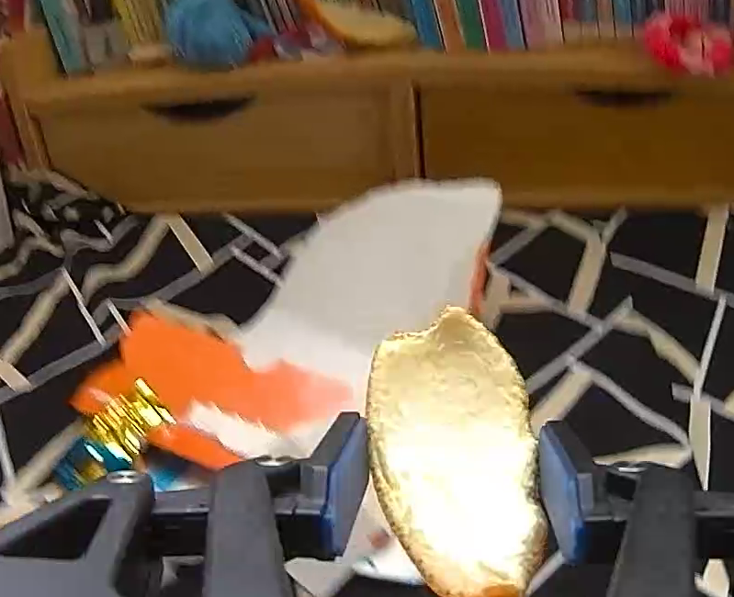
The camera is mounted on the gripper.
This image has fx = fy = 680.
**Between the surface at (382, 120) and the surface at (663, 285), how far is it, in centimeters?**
17.3 cm

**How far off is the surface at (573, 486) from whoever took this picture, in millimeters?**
94 mm

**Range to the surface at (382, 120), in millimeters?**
367 mm

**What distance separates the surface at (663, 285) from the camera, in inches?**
11.8 in

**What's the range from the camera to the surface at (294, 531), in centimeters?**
9.0 cm

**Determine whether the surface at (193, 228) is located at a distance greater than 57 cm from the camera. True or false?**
false

